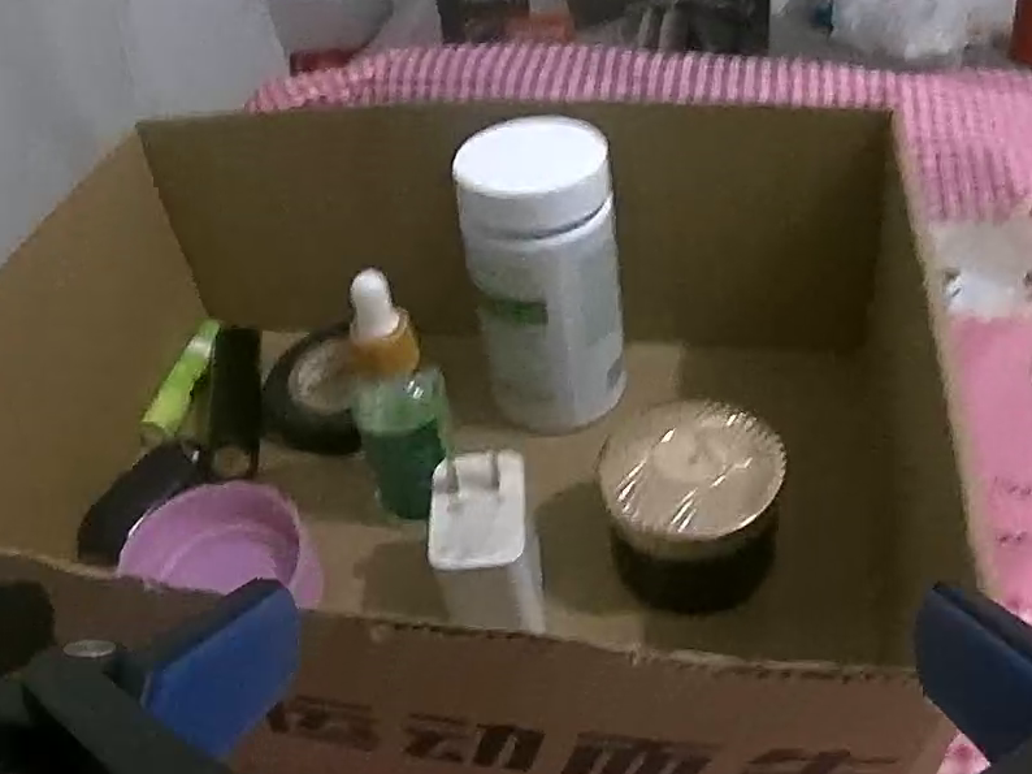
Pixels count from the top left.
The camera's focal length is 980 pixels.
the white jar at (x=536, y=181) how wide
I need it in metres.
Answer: ~0.050 metres
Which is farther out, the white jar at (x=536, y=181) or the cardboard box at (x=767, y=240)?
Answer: The cardboard box
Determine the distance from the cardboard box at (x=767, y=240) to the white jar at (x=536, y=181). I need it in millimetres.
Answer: ~104 millimetres
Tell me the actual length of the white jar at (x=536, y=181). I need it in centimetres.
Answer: ~11.8 centimetres
